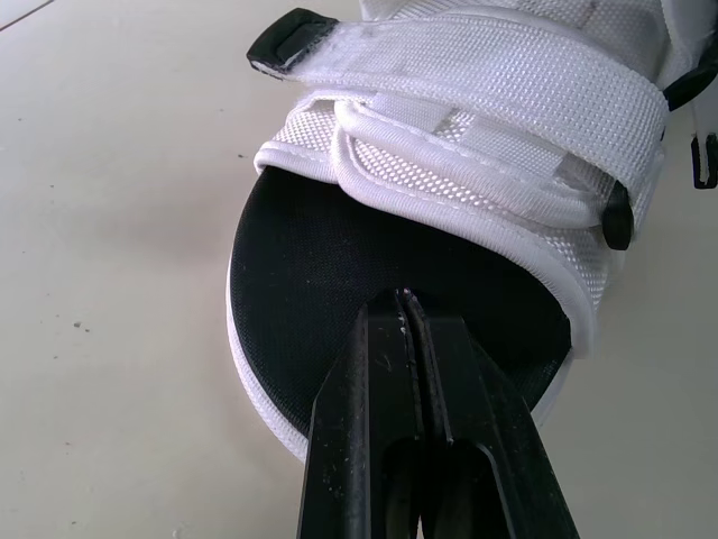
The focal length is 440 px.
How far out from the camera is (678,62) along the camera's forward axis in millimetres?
95

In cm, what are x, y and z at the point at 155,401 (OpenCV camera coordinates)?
(-4.7, 3.0, 10.0)

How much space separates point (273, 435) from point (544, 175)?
7.8cm

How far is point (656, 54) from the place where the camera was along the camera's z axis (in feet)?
0.314

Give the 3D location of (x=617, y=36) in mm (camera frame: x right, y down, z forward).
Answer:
(56, -51, 95)

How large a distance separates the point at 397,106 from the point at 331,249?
36 millimetres

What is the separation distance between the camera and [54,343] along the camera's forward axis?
0.108 m

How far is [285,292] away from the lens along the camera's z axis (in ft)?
0.335

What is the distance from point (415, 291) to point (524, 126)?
3.9cm

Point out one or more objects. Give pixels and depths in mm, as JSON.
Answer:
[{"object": "toe strap", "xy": [495, 80], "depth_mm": 83}]

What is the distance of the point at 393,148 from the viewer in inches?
3.61

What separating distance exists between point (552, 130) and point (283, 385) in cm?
7.4

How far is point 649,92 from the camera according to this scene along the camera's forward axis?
3.28 inches

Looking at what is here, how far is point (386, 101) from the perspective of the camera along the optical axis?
0.291 ft

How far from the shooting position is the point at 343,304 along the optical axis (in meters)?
0.098
